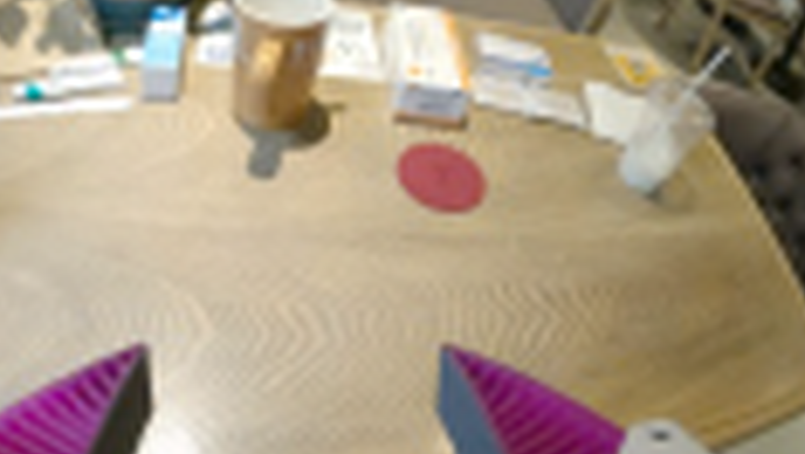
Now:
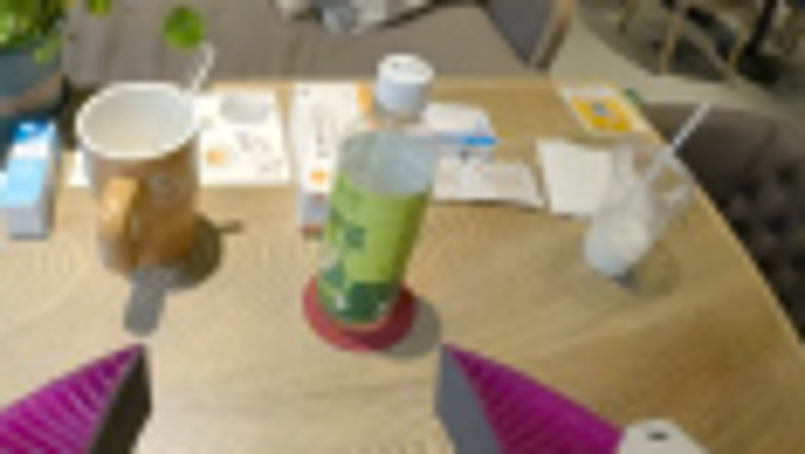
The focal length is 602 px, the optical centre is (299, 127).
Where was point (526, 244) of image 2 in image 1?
[573, 154]
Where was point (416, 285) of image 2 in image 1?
[486, 169]
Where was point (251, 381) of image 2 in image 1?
[354, 222]
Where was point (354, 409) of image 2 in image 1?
[437, 253]
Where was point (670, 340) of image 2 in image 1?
[688, 249]
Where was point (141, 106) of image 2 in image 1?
out of view
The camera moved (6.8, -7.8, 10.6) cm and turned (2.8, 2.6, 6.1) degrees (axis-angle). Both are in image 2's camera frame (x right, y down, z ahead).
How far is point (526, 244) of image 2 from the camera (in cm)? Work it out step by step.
Same point in image 1: (573, 154)
Lens distortion: too large to triangulate
Depth ~ 52.5 cm
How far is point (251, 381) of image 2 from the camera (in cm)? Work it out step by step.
Same point in image 1: (354, 222)
Lens distortion: too large to triangulate
Depth ~ 39.9 cm
